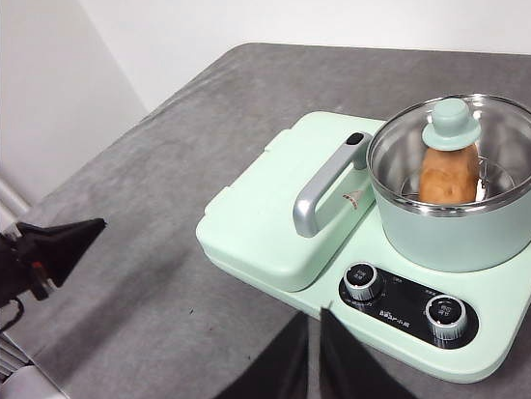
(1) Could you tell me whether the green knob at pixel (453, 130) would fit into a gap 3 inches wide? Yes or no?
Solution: Yes
